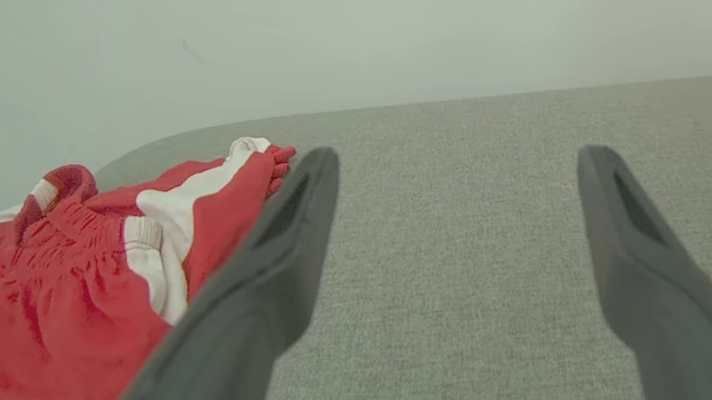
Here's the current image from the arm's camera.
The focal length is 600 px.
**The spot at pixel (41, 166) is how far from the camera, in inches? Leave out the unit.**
30.4

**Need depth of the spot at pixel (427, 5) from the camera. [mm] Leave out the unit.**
603

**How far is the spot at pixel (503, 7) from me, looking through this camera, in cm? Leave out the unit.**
59.1

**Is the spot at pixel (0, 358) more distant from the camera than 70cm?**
No.

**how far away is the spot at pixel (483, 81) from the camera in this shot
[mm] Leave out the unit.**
634

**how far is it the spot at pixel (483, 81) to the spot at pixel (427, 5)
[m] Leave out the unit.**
0.103

